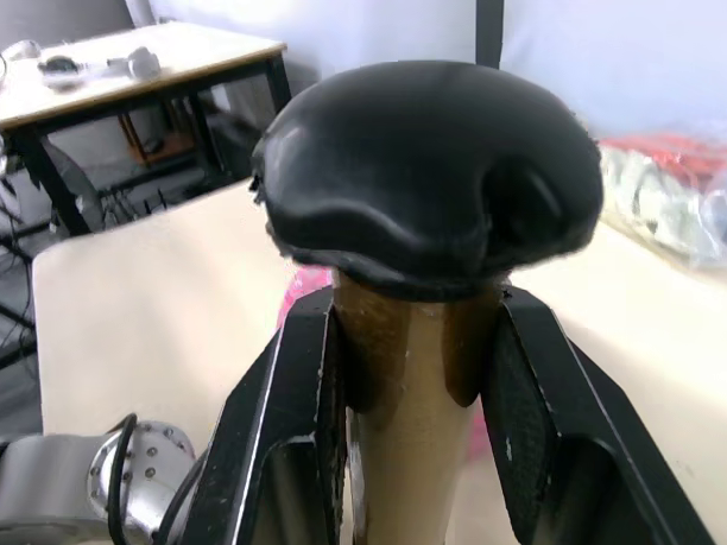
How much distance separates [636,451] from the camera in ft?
0.192

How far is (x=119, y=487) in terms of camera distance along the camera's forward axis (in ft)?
0.830

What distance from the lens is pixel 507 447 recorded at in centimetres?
7.1

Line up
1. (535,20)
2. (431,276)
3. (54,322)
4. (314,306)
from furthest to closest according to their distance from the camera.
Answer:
(535,20), (54,322), (314,306), (431,276)

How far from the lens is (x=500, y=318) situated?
0.075m

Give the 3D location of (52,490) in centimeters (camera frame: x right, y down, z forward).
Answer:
(-17.7, 12.4, 26.0)

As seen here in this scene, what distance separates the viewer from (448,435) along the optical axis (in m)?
0.086

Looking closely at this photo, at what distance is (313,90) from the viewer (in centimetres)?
6.6

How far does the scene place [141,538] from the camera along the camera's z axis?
25.4 centimetres

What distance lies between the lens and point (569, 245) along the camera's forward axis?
0.200 feet

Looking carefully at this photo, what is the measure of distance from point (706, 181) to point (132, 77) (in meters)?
1.414

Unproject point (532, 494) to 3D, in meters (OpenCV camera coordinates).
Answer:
(0.023, 0.031, 0.064)

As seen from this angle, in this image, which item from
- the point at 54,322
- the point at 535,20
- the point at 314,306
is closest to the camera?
the point at 314,306

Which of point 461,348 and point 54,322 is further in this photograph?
point 54,322

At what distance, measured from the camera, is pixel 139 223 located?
0.702 meters

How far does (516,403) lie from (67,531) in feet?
0.998

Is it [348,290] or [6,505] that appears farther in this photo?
[6,505]

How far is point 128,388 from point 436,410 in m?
0.431

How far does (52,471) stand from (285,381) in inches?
11.17

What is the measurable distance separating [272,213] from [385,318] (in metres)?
0.022

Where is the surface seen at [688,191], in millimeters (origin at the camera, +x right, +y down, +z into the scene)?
(356, -89, 504)

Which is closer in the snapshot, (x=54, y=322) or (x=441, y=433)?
(x=441, y=433)
